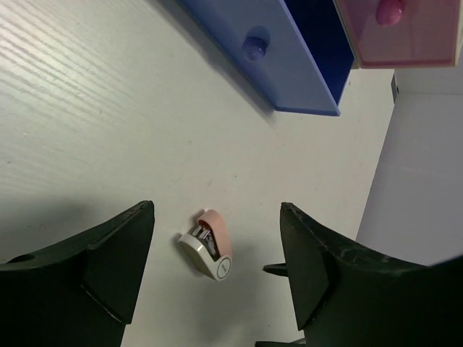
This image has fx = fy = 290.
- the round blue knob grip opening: 1.8 centimeters
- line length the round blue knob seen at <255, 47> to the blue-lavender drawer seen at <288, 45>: 2.5 centimeters
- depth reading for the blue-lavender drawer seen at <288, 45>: 21.2 centimeters
